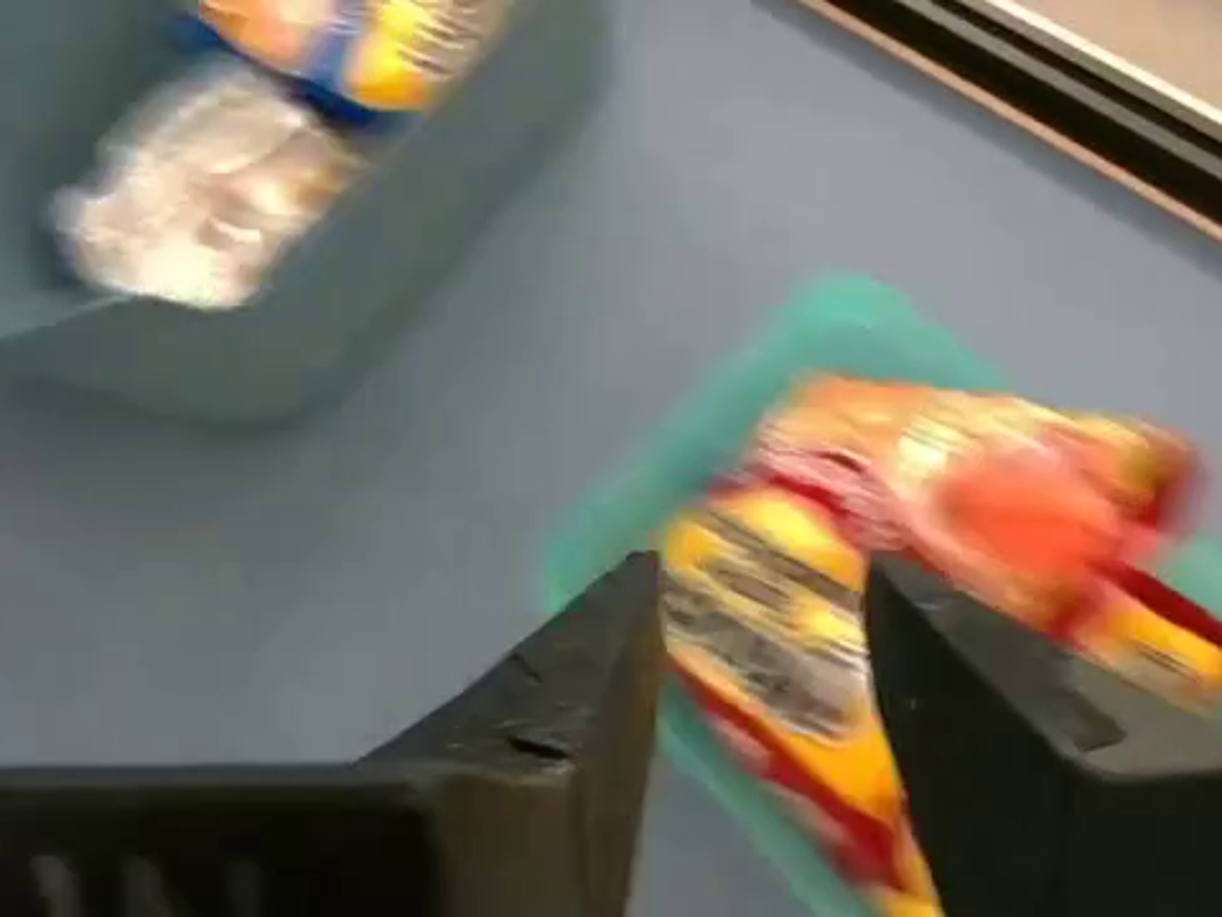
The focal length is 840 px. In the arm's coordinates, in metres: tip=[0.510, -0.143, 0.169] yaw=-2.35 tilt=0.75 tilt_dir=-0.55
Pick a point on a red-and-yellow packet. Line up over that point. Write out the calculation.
Red-and-yellow packet: pixel (772, 625)
Where the gripper would land: (829, 670)
Offset right in the image ≈ -0.013 m
Offset up in the image ≈ 0.010 m
Image right, in the arm's axes = (cos(yaw), sin(yaw)) = (cos(-2.35), sin(-2.35)) = (-0.703, -0.711)
Image up, in the arm's axes = (-sin(yaw), cos(yaw)) = (0.711, -0.703)
Move = offset right × image right + offset up × image up = -0.013 × (-0.703, -0.711) + 0.010 × (0.711, -0.703) = (0.016, 0.002) m
Goal = tip + move = (0.510, -0.143) + (0.016, 0.002) = (0.526, -0.141) m
Distance to move = √(0.016² + 0.002²) = 0.016 m
Already lined up (within 0.02 m)? 0.016 < 0.02, so yes
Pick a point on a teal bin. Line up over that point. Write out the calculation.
Teal bin: pixel (849, 332)
Where the gripper would land: (829, 670)
Offset right in the image ≈ 0.008 m
Offset up in the image ≈ 0.095 m
Image right, in the arm's axes = (cos(yaw), sin(yaw)) = (cos(-2.35), sin(-2.35)) = (-0.703, -0.711)
Image up, in the arm's axes = (-sin(yaw), cos(yaw)) = (0.711, -0.703)
Move = offset right × image right + offset up × image up = 0.008 × (-0.703, -0.711) + 0.095 × (0.711, -0.703) = (0.062, -0.072) m
Goal = tip + move = (0.510, -0.143) + (0.062, -0.072) = (0.572, -0.215) m
Distance to move = √(0.062² + (-0.072)²) = 0.095 m
Already lined up (within 0.02 m)? 0.095 ≥ 0.02, so no
